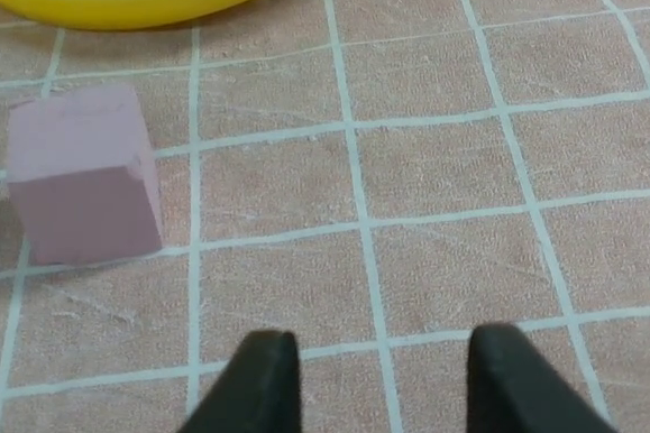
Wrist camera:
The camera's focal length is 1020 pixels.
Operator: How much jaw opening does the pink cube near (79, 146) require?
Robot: My estimate is 3.7 centimeters.
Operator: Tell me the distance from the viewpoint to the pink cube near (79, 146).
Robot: Depth: 26.8 centimeters.
